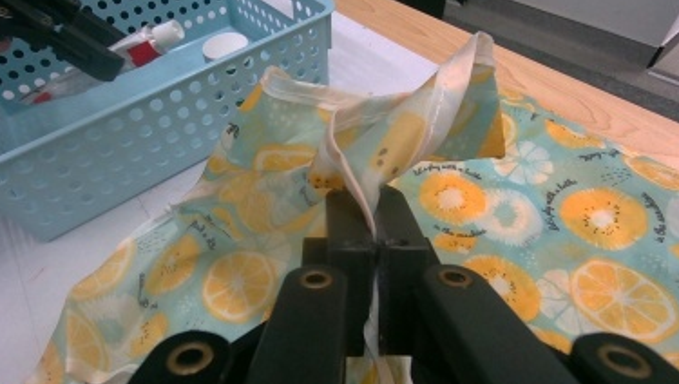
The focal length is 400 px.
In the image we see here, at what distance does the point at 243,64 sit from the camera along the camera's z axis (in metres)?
0.29

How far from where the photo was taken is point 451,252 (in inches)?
10.06

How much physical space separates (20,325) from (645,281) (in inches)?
15.14

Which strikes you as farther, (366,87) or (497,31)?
(497,31)

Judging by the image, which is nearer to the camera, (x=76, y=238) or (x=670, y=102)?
(x=76, y=238)

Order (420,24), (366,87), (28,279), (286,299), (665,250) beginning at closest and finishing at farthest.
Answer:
(286,299)
(665,250)
(28,279)
(366,87)
(420,24)

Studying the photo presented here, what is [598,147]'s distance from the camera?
28.9 cm

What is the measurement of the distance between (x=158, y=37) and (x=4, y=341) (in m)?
0.22

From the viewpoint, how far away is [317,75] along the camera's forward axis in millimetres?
357

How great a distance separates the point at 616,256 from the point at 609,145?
90 mm

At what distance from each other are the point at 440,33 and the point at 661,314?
1.191 ft

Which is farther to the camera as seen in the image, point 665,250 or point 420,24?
point 420,24

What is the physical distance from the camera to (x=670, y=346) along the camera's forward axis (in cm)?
21.0

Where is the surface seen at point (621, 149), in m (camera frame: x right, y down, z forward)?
(0.203, -0.031, 0.289)

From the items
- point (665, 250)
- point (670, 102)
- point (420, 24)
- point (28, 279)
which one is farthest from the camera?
point (670, 102)

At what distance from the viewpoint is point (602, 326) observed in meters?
0.22

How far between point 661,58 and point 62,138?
1.81 metres

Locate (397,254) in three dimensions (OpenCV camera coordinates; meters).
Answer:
(0.011, 0.012, 0.079)

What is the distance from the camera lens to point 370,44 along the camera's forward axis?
443 millimetres

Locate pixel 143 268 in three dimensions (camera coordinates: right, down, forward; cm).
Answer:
(-11.8, 4.6, 23.2)

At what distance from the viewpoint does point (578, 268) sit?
243mm

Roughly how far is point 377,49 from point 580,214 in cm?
26.9

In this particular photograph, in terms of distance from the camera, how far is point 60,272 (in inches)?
10.52
